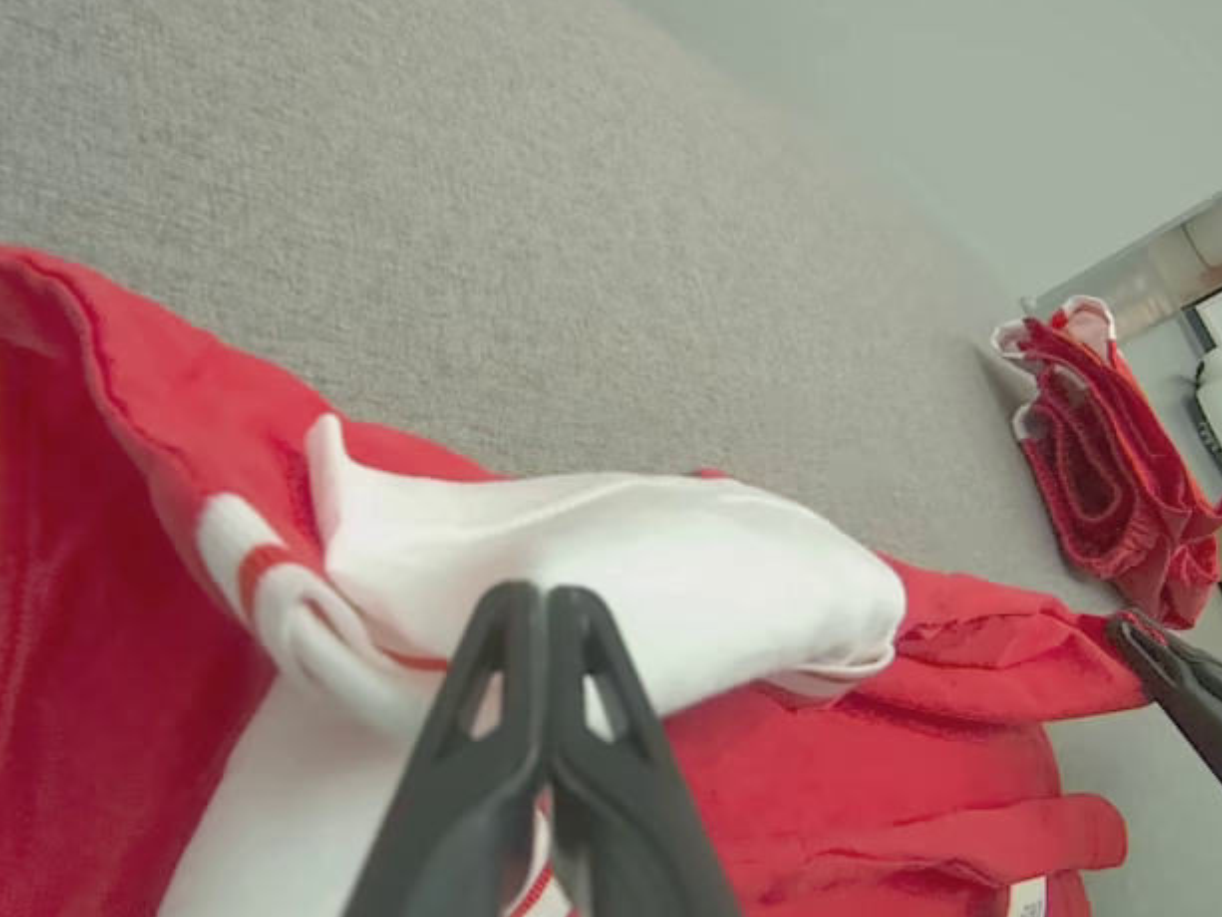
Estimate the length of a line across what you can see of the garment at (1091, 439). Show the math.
Real span ≈ 18.1 cm
Opposite edges: (1013, 324), (1204, 604)
Span in the image = √((1204 − 1013)² + (604 − 324)²) = 339 px
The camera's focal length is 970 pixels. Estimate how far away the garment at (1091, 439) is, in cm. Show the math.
Depth = focal length × real span / span in the image = 970 × 18.1 / 339 = 51.8 cm
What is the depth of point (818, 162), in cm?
52.1
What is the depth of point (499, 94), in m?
0.313
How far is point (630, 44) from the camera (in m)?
0.414
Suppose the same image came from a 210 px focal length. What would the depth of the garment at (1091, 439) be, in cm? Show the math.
Depth = focal length × real span / span in the image = 210 × 18.1 / 339 = 11.2 cm
